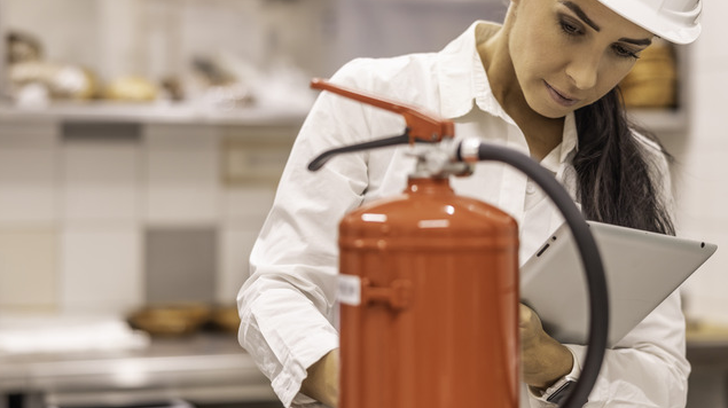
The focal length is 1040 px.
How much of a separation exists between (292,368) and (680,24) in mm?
452

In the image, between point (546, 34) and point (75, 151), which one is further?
point (75, 151)

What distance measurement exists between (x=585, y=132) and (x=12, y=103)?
1.75 metres

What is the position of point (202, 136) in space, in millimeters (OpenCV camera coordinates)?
(-457, -190, 2953)

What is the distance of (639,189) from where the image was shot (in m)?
1.08

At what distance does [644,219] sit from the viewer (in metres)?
1.08

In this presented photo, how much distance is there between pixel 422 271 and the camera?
26.8 inches

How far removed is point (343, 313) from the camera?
28.6 inches

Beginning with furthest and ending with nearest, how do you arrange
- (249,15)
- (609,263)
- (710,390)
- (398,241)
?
(249,15), (710,390), (609,263), (398,241)

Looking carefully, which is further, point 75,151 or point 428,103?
point 75,151

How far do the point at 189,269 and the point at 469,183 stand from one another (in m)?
1.97

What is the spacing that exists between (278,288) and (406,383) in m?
0.32

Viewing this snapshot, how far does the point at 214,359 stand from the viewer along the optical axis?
2342mm

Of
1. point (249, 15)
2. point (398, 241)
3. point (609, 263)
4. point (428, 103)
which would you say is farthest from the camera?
point (249, 15)

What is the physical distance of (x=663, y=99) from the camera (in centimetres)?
291

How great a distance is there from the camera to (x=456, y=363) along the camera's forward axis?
68 centimetres

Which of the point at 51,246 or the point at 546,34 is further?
the point at 51,246

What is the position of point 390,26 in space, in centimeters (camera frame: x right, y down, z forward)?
(6, -40, 236)

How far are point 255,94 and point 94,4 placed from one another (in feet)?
1.83

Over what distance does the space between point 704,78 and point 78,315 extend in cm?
183

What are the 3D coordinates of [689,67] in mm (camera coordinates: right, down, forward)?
(905, -381, 2898)

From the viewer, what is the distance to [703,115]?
2859 millimetres

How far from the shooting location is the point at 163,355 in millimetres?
2377
